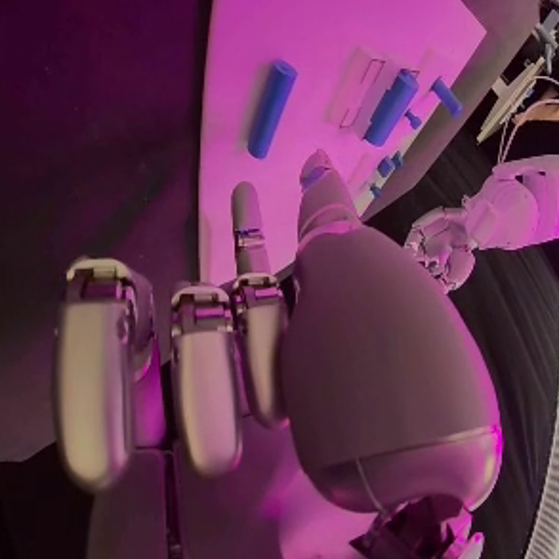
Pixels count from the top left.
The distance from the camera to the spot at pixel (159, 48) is 0.086 meters.
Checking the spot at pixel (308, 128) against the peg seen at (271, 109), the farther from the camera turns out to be the spot at pixel (308, 128).
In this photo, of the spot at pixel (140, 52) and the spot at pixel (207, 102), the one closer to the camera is the spot at pixel (140, 52).
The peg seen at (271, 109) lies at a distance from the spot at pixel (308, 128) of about 0.064 meters.
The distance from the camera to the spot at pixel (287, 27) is 0.109 meters.
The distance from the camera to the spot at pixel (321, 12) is 0.110 meters.
